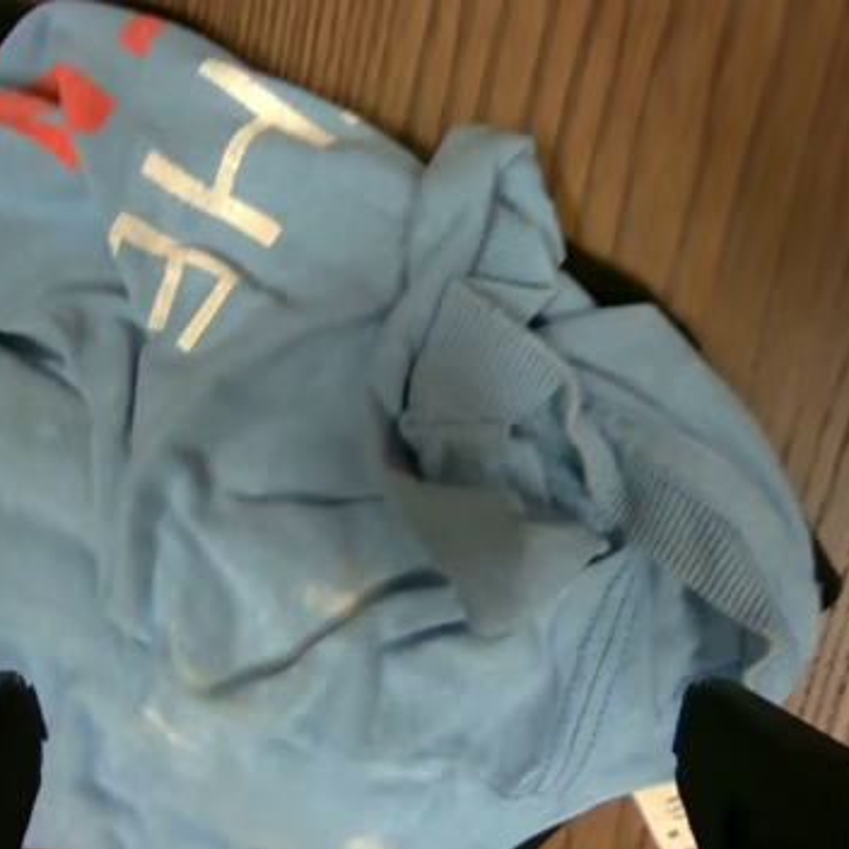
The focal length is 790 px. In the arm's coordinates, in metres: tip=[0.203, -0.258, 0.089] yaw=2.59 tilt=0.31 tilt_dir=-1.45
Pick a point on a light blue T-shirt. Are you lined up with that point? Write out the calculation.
Light blue T-shirt: pixel (126, 396)
Where the gripper would land: (420, 551)
Gap right in the picture ≈ -0.064 m
Gap up in the picture ≈ 0.028 m
Picture right, in the arm's axes = (cos(yaw), sin(yaw)) = (cos(2.59), sin(2.59)) = (-0.852, 0.524)
Picture up, in the arm's axes = (-sin(yaw), cos(yaw)) = (-0.524, -0.852)
Move = gap right * picture right + gap up * picture up = -0.064 * (-0.852, 0.524) + 0.028 * (-0.524, -0.852) = (0.040, -0.057) m
Target = tip + move = (0.203, -0.258) + (0.040, -0.057) = (0.243, -0.315) m
Length of the move = sqrt(0.040^2 + (-0.057)^2) = 0.070 m
Lined up (within 0.02 m)? 0.070 >= 0.02, so no
